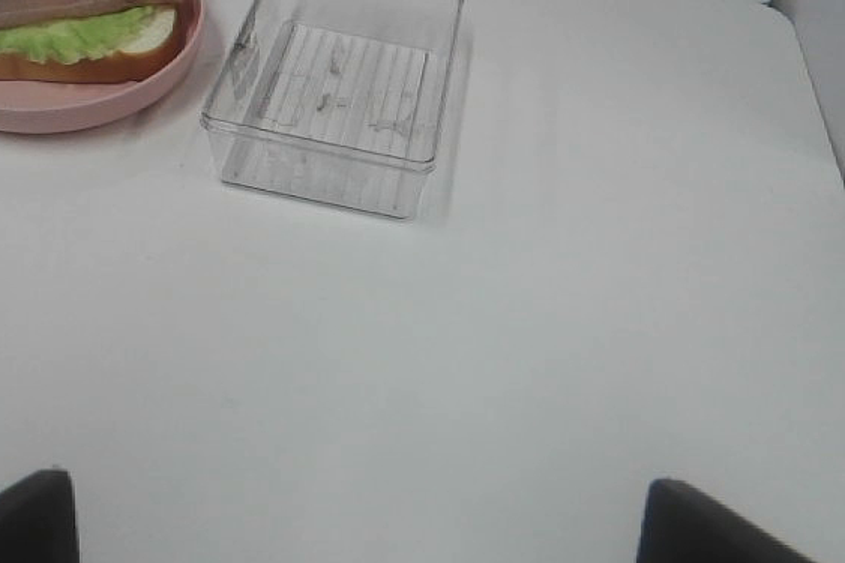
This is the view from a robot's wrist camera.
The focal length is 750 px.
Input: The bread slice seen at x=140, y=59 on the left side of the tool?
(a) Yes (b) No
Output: (a)
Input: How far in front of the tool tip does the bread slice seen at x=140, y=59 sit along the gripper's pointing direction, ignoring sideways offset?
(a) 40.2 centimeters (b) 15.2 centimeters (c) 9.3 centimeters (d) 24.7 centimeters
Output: (a)
